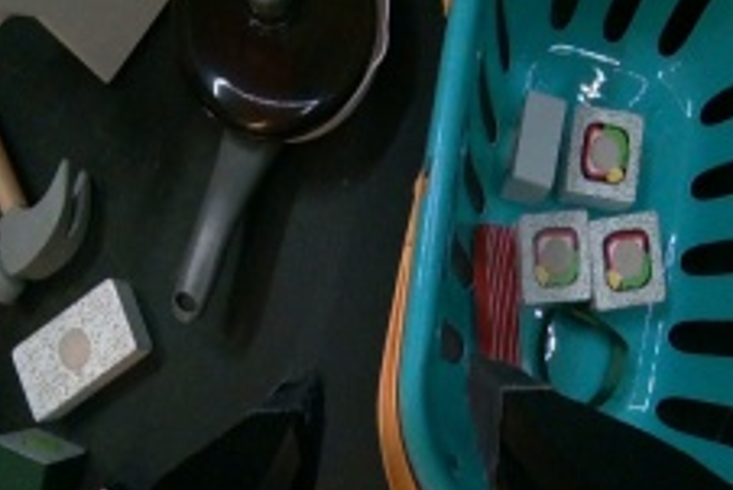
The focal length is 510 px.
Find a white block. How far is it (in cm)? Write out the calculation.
Pixel: (533, 173)
Endpoints: (516, 144), (554, 153)
Span in pixels = √((554 − 516)² + (153 − 144)²) = 39 px
True span ≈ 2.1 cm
Distance from the camera = focal length × true span ÷ span in pixels = 510 × 2.1 ÷ 39 = 27.5 cm
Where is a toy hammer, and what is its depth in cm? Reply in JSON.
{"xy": [34, 241], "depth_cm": 28.9}
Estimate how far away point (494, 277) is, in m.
0.28
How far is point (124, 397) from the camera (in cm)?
30.5
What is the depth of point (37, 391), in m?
0.29
